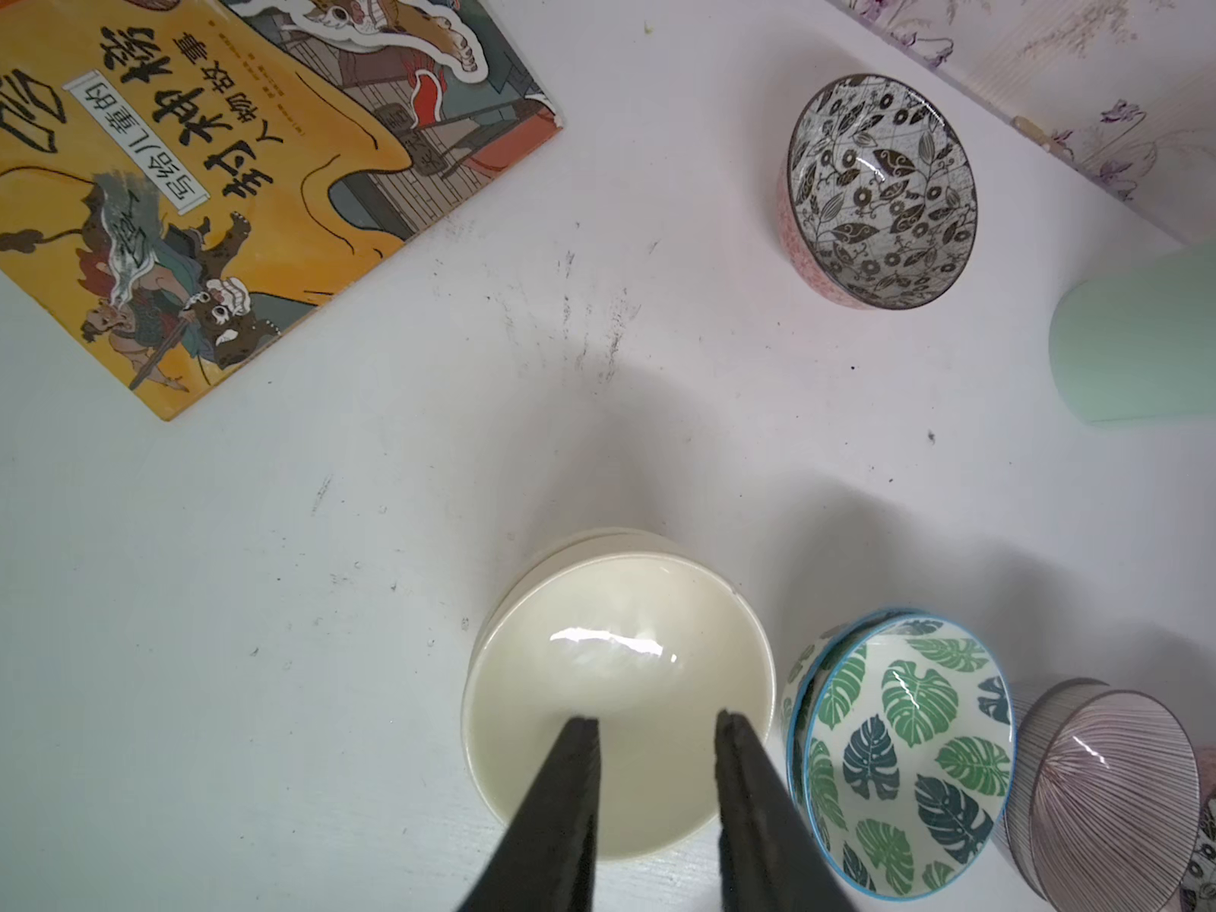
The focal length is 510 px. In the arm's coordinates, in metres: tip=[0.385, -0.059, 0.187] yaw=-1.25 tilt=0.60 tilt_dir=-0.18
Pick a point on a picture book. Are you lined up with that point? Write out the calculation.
Picture book: at (215, 158)
Spot straight below the gripper: (576, 607)
Offset right in the image ~ -0.148 m
Offset up in the image ~ 0.178 m
Image right, in the arm's axes = (cos(yaw), sin(yaw)) = (cos(-1.25), sin(-1.25)) = (0.315, -0.949)
Image up, in the arm's axes = (-sin(yaw), cos(yaw)) = (0.949, 0.315)
Move = offset right * image right + offset up * image up = -0.148 * (0.315, -0.949) + 0.178 * (0.949, 0.315) = (0.122, 0.197) m
New position = tip + move = (0.385, -0.059) + (0.122, 0.197) = (0.507, 0.138) m
Length of the move = sqrt(0.122**2 + 0.197**2) = 0.232 m
Lined up (within 0.02 m)? 0.232 >= 0.02, so no
